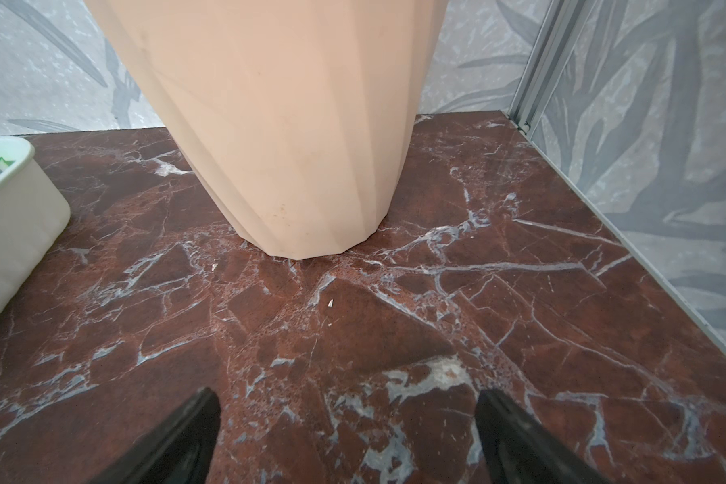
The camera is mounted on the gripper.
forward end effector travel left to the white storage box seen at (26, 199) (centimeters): 14.8
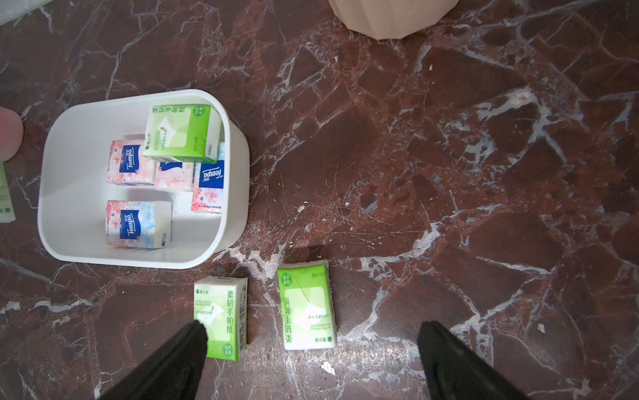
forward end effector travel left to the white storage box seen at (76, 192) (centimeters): 19.5
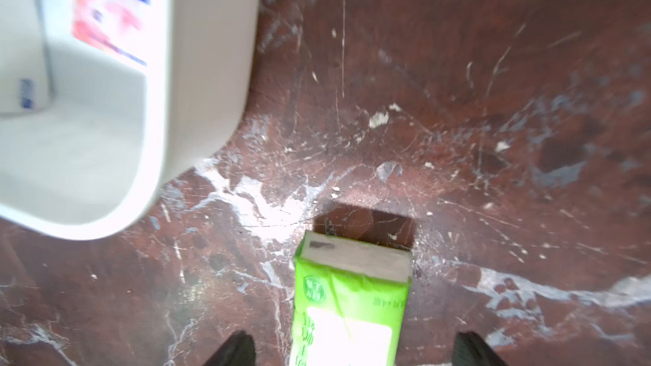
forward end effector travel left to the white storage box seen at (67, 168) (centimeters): 4.7
